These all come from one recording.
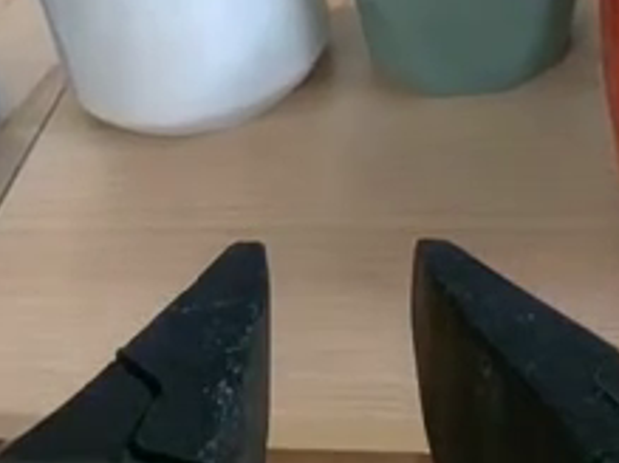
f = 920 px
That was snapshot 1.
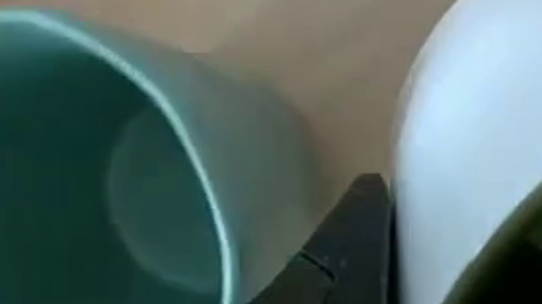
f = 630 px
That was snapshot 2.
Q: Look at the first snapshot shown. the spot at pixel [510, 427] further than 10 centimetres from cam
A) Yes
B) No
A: B) No
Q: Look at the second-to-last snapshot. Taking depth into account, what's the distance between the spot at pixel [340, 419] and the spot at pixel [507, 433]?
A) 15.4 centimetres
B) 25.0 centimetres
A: A) 15.4 centimetres
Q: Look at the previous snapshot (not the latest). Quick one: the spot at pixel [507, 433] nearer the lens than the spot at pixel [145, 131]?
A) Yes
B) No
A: A) Yes
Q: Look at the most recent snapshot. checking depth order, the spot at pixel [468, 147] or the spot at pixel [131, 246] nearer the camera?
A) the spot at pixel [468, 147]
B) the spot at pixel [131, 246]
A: A) the spot at pixel [468, 147]
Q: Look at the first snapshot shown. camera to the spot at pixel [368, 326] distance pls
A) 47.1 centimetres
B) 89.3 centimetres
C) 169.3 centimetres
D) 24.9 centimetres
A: D) 24.9 centimetres
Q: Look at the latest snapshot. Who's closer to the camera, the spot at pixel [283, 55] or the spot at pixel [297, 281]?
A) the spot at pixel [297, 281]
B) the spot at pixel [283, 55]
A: A) the spot at pixel [297, 281]
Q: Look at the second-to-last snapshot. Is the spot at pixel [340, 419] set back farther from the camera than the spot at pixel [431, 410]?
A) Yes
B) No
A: A) Yes
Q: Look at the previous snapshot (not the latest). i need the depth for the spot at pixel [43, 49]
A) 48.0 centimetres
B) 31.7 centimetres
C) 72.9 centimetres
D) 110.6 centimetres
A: A) 48.0 centimetres
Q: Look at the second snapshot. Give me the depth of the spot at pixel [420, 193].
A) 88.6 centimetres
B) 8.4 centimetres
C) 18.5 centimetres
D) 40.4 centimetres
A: B) 8.4 centimetres
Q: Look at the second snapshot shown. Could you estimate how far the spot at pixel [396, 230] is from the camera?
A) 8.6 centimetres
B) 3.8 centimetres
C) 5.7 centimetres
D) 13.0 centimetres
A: A) 8.6 centimetres
